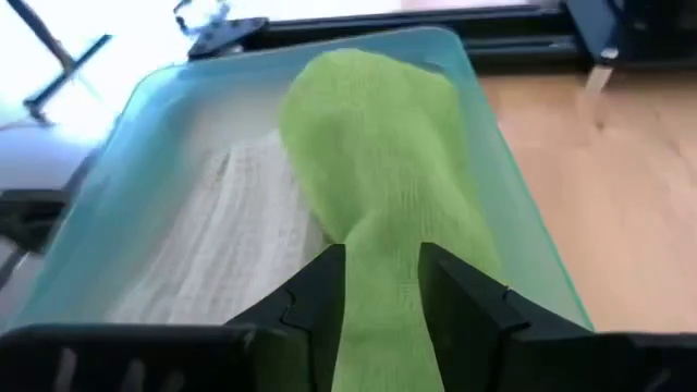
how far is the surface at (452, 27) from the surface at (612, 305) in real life The distance from the surface at (612, 305) to the surface at (452, 27) is 226 mm.
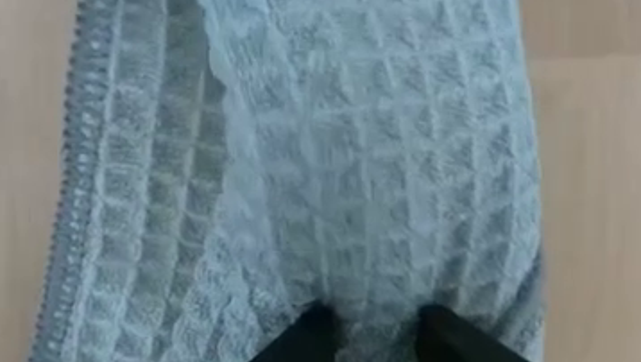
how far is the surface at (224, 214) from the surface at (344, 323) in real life The distance from the surface at (344, 323) to the surface at (224, 214) is 29 mm.
